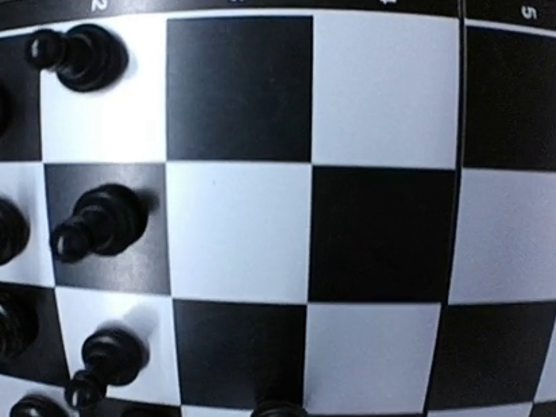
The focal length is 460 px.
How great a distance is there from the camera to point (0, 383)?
0.114 m

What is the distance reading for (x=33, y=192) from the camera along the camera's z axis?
0.100 m

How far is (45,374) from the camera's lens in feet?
0.366

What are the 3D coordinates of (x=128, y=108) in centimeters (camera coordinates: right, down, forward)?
(-3.3, -2.2, 9.5)

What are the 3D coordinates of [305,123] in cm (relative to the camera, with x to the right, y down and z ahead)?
(0.6, -1.8, 9.4)

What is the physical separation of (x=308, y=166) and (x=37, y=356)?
90mm

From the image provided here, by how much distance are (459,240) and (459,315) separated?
1.9 centimetres

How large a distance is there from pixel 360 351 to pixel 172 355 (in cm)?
4.6

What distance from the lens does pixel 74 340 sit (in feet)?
0.355

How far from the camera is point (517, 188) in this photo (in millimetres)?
94

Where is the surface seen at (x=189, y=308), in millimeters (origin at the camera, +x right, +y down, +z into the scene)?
(-21, 23, 104)

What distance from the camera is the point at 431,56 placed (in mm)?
89

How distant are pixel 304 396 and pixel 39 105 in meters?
0.095

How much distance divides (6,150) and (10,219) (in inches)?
0.67

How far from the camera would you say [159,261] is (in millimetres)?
102

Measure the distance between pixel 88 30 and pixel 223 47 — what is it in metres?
0.030

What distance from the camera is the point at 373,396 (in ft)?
0.351

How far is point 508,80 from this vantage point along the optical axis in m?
0.089
